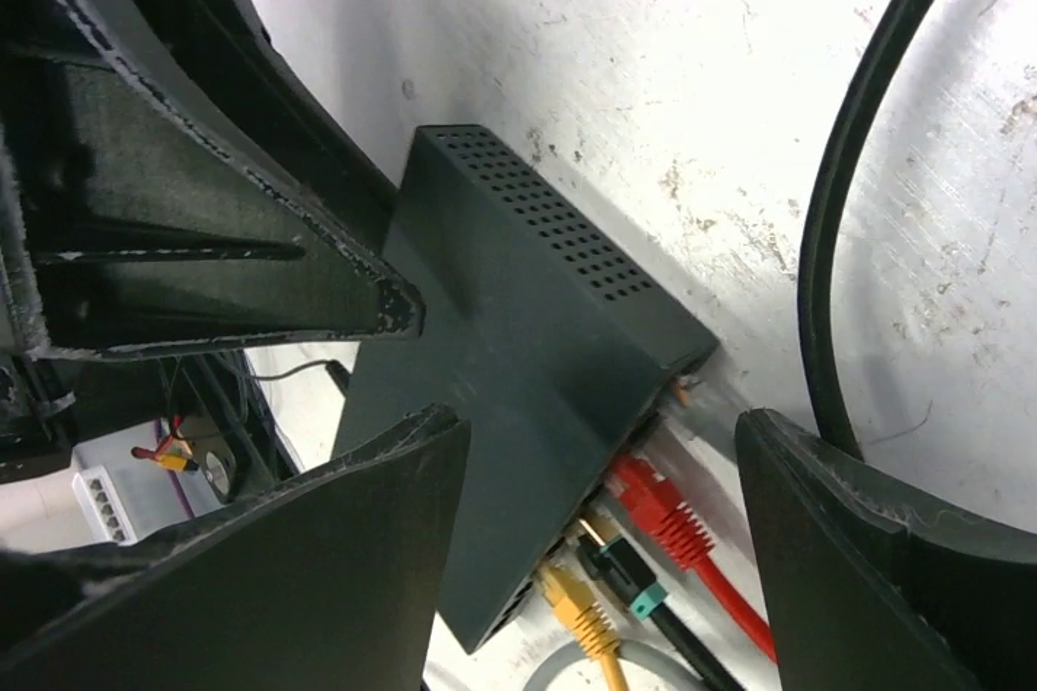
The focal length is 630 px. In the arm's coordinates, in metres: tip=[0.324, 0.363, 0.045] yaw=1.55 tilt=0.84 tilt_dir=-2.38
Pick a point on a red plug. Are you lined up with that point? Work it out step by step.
Red plug: pixel (662, 512)
Spot straight below the gripper: (615, 409)
Gap right in the picture ≈ 0.010 m
Gap up in the picture ≈ -0.030 m
Picture right, in the arm's axes = (cos(yaw), sin(yaw)) = (cos(1.55), sin(1.55)) = (0.021, 1.000)
Picture up, in the arm's axes = (-sin(yaw), cos(yaw)) = (-1.000, 0.021)
Move = gap right × picture right + gap up × picture up = 0.010 × (0.021, 1.000) + (-0.030) × (-1.000, 0.021) = (0.030, 0.009) m
Goal = tip + move = (0.324, 0.363) + (0.030, 0.009) = (0.354, 0.372) m
Distance to move = √(0.030² + 0.009²) = 0.031 m
Lined up (within 0.02 m)? 0.031 ≥ 0.02, so no
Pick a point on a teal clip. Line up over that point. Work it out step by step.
Teal clip: pixel (647, 601)
Spot straight below the gripper: (615, 409)
Gap right in the picture ≈ 0.003 m
Gap up in the picture ≈ -0.064 m
Picture right, in the arm's axes = (cos(yaw), sin(yaw)) = (cos(1.55), sin(1.55)) = (0.021, 1.000)
Picture up, in the arm's axes = (-sin(yaw), cos(yaw)) = (-1.000, 0.021)
Move = gap right × picture right + gap up × picture up = 0.003 × (0.021, 1.000) + (-0.064) × (-1.000, 0.021) = (0.064, 0.002) m
Goal = tip + move = (0.324, 0.363) + (0.064, 0.002) = (0.388, 0.365) m
Distance to move = √(0.064² + 0.002²) = 0.064 m
Lined up before moving (within 0.02 m)? 0.064 ≥ 0.02, so no
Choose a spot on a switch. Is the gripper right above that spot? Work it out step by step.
Switch: pixel (509, 357)
Spot straight below the gripper: (615, 409)
Gap right in the picture ≈ -0.036 m
Gap up in the picture ≈ 0.006 m
Picture right, in the arm's axes = (cos(yaw), sin(yaw)) = (cos(1.55), sin(1.55)) = (0.021, 1.000)
Picture up, in the arm's axes = (-sin(yaw), cos(yaw)) = (-1.000, 0.021)
Move = gap right × picture right + gap up × picture up = -0.036 × (0.021, 1.000) + 0.006 × (-1.000, 0.021) = (-0.007, -0.036) m
Goal = tip + move = (0.324, 0.363) + (-0.007, -0.036) = (0.317, 0.327) m
Distance to move = √((-0.007)² + (-0.036)²) = 0.037 m
Lined up (within 0.02 m)? 0.037 ≥ 0.02, so no
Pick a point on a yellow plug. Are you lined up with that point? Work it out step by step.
Yellow plug: pixel (582, 607)
Spot straight below the gripper: (615, 409)
Gap right in the picture ≈ -0.020 m
Gap up in the picture ≈ -0.077 m
Picture right, in the arm's axes = (cos(yaw), sin(yaw)) = (cos(1.55), sin(1.55)) = (0.021, 1.000)
Picture up, in the arm's axes = (-sin(yaw), cos(yaw)) = (-1.000, 0.021)
Move = gap right × picture right + gap up × picture up = -0.020 × (0.021, 1.000) + (-0.077) × (-1.000, 0.021) = (0.077, -0.022) m
Goal = tip + move = (0.324, 0.363) + (0.077, -0.022) = (0.401, 0.341) m
Distance to move = √(0.077² + (-0.022)²) = 0.080 m
Lined up (within 0.02 m)? 0.080 ≥ 0.02, so no
